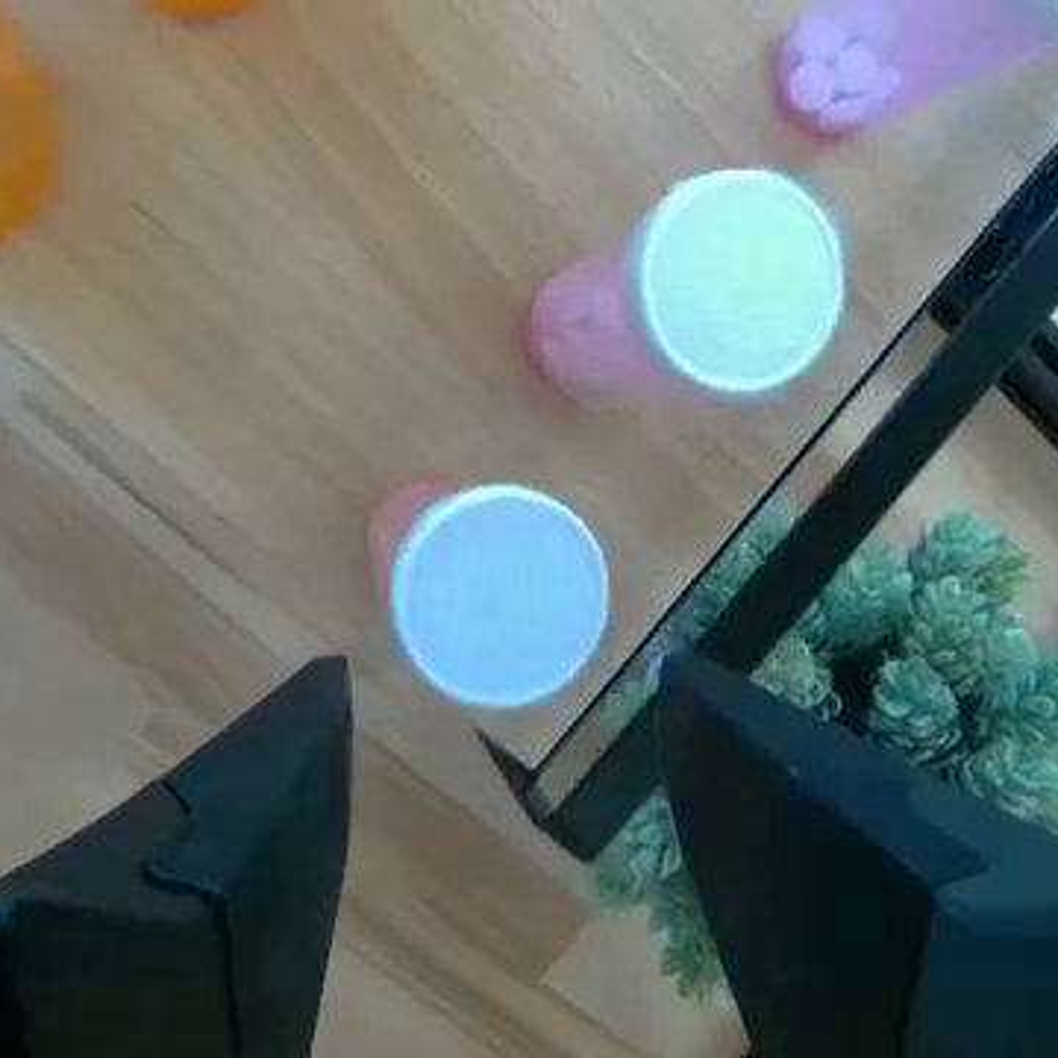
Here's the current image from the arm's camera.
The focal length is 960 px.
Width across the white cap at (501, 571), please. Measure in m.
0.026 meters

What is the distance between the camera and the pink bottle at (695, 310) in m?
0.113 meters

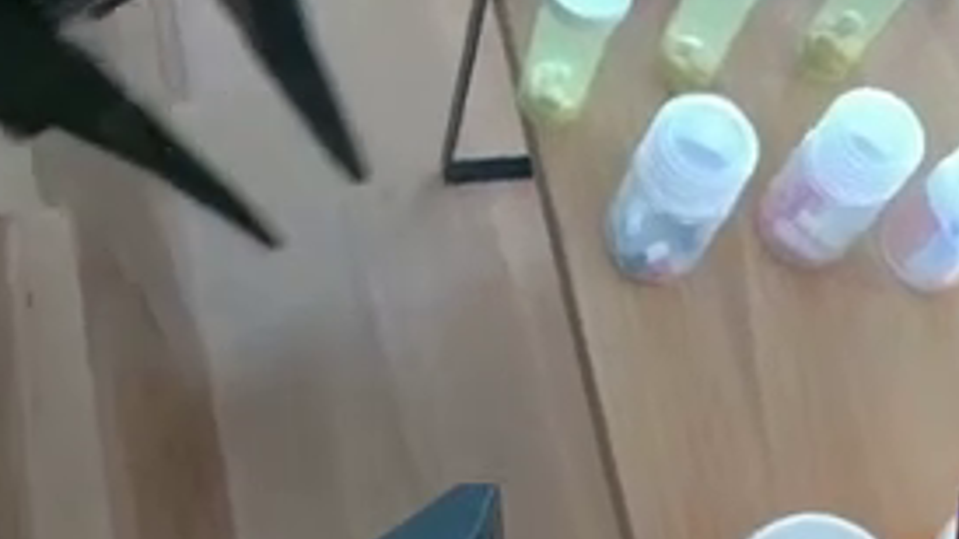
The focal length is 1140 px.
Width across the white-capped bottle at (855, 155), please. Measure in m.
0.032 meters

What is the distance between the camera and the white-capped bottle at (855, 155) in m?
0.339 meters

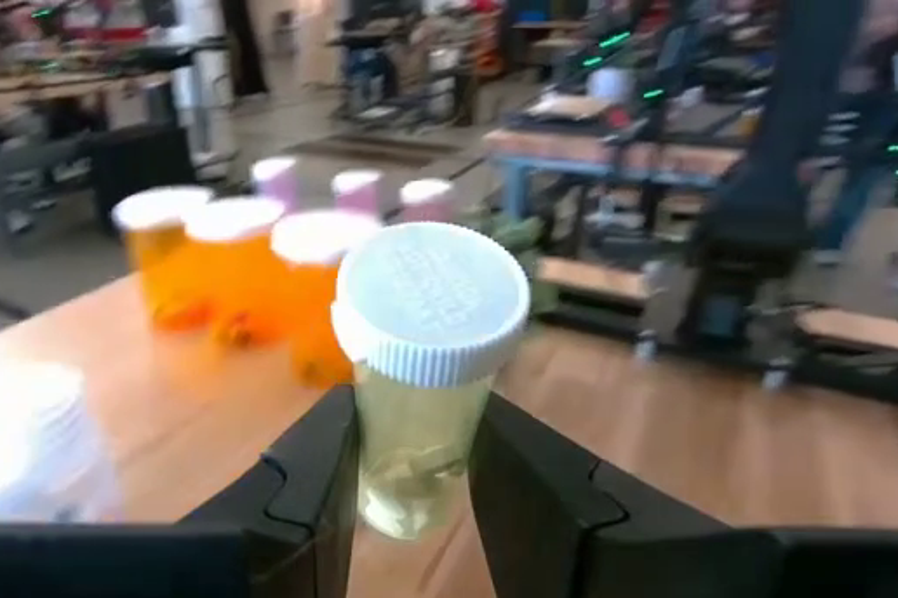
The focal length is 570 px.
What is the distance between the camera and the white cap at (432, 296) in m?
0.072 meters

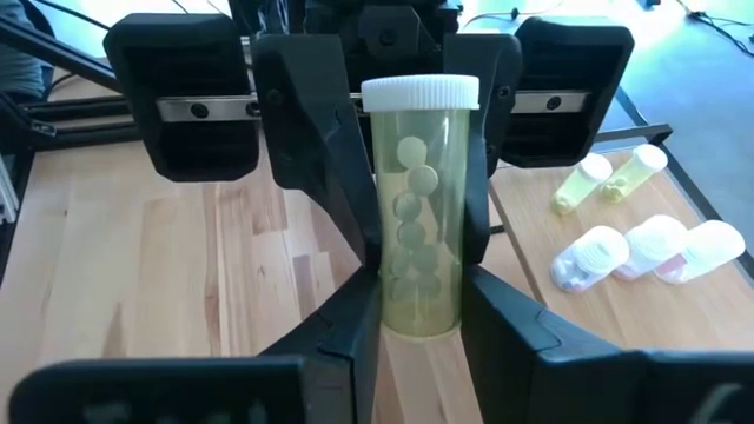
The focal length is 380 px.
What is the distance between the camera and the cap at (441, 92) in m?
0.086 meters

